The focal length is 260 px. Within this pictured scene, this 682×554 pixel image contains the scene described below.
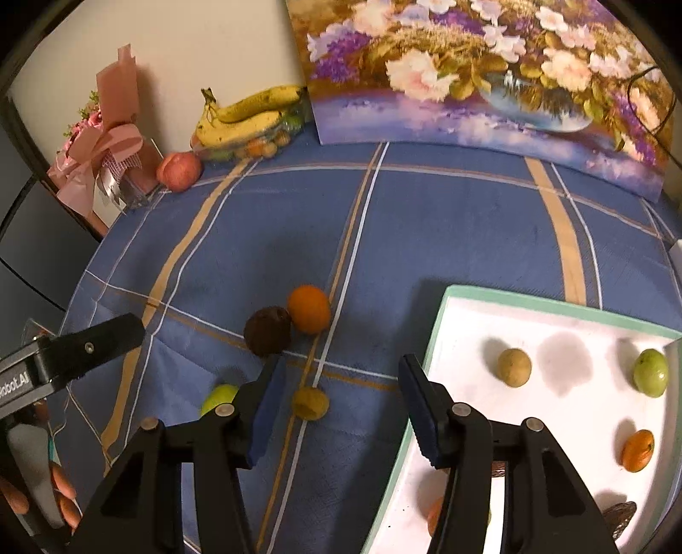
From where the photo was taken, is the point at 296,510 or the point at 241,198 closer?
the point at 296,510

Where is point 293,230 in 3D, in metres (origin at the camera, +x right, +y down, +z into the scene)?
(-0.047, -0.063, 0.258)

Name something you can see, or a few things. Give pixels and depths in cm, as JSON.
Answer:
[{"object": "tablecloth", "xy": [447, 222], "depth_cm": 21.8}, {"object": "small yellow fruit", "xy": [310, 403], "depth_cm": 15.6}, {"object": "tray", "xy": [439, 324], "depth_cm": 15.3}]

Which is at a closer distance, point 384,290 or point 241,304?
point 384,290

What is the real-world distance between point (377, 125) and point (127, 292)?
0.428 metres

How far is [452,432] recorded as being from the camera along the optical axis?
0.062 metres

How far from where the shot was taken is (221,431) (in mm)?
60

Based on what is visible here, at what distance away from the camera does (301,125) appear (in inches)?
14.49

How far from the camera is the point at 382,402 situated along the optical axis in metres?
0.164

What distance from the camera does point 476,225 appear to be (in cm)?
20.8

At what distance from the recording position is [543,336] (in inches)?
5.92

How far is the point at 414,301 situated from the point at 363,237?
0.077 m

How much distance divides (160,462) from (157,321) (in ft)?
0.848

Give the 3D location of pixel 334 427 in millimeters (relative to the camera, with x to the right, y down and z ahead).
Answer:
(-3, 92, 162)

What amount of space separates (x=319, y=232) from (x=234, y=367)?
5.80 inches

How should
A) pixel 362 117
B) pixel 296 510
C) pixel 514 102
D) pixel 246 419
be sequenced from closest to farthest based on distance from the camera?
pixel 246 419
pixel 296 510
pixel 514 102
pixel 362 117

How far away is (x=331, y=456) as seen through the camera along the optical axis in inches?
6.00

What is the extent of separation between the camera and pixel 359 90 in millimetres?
262
